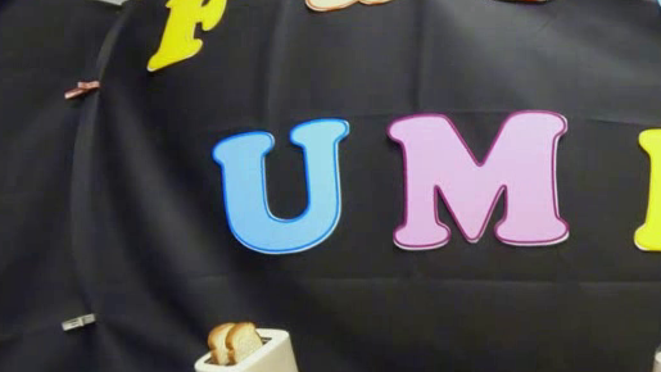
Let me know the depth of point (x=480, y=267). About 0.798 m.
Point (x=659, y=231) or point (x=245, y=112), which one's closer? Going with point (x=659, y=231).
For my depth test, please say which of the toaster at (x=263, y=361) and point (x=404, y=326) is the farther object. Looks like point (x=404, y=326).
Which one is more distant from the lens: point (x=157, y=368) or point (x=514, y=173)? Point (x=157, y=368) is further.
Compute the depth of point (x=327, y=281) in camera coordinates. The camera is 0.892 m from point (x=327, y=281).
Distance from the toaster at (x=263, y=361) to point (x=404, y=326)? Looks like 0.324 m.
